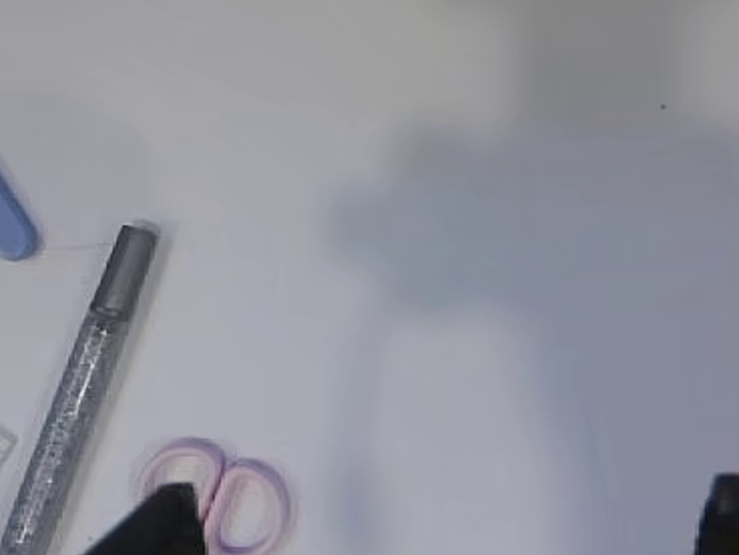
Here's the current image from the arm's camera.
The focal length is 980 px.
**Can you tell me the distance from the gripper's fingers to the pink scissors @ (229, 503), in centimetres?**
24.1

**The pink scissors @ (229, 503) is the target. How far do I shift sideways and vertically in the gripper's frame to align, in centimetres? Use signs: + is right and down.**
-7.2, 13.4

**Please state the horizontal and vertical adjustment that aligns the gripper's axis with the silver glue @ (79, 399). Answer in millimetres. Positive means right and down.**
-123, 100

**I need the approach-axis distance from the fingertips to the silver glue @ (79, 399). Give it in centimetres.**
20.2

